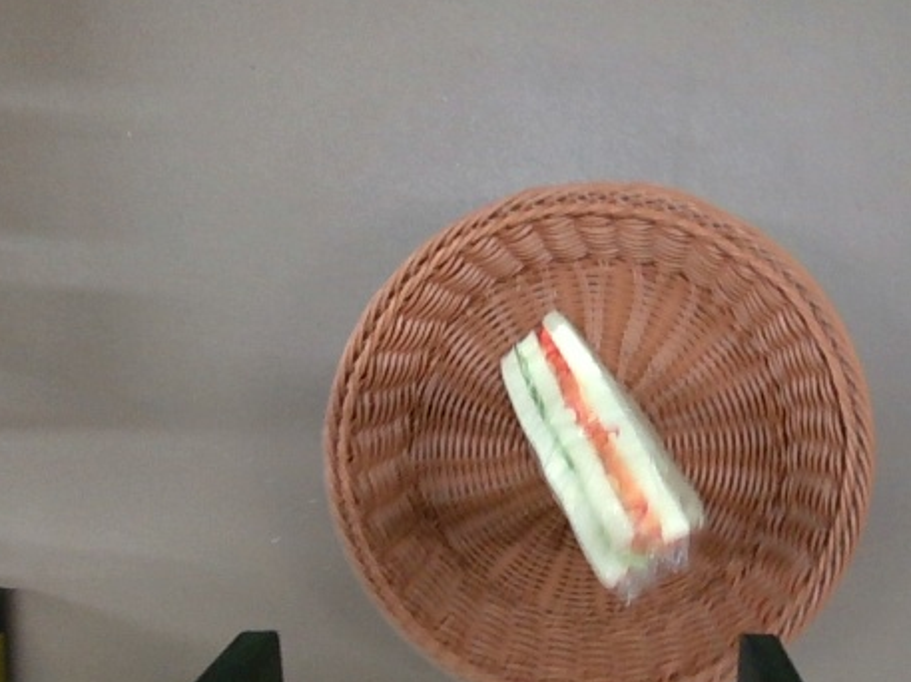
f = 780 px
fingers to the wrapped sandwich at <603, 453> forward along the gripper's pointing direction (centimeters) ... 20.5
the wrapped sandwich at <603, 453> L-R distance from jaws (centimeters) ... 2.7 right
